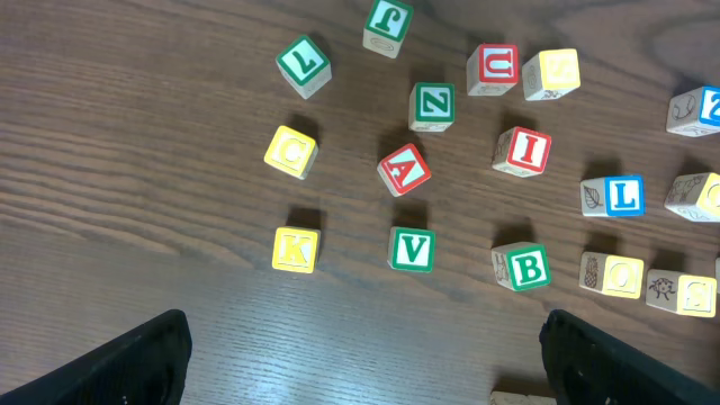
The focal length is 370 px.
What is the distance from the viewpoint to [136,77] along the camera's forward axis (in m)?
0.29

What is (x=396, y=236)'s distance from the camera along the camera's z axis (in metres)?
0.27

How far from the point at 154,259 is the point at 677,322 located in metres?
0.43

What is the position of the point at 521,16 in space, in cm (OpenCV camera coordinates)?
(13.5, -15.9, 30.8)

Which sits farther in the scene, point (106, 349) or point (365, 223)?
point (365, 223)

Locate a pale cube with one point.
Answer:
(523,396)

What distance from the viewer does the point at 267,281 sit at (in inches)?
11.49

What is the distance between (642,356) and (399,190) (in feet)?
0.67

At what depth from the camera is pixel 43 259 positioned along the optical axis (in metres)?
0.29

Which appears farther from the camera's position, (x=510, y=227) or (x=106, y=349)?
(x=510, y=227)

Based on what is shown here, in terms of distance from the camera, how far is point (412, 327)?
295 mm

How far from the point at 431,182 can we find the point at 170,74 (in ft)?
0.76

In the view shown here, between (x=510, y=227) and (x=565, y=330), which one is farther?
(x=510, y=227)

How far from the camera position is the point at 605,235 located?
0.30m

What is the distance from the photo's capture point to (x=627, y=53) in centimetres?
31.0

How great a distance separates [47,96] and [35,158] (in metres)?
0.05

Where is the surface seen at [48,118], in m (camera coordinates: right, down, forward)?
(-0.252, -0.068, 0.290)

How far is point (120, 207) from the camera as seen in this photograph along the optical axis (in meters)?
0.29
